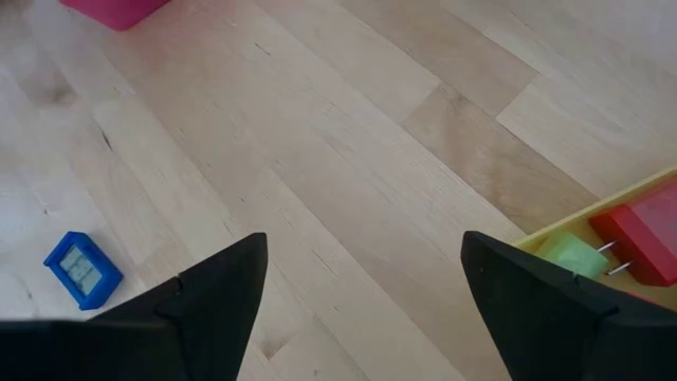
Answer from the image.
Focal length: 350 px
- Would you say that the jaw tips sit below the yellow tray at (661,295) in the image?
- No.
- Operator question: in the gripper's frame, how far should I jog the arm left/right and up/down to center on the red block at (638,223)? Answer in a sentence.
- Move 15.1cm right and 2.5cm down.
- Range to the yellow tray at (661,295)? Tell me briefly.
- Maybe 19.6cm.
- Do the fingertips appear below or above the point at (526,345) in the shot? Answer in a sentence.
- In the shot, the fingertips are above the point at (526,345).
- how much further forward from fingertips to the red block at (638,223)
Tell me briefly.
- Around 7.0cm forward.
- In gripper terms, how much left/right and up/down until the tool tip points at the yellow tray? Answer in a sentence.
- Shift 17.5cm right and 6.9cm down.
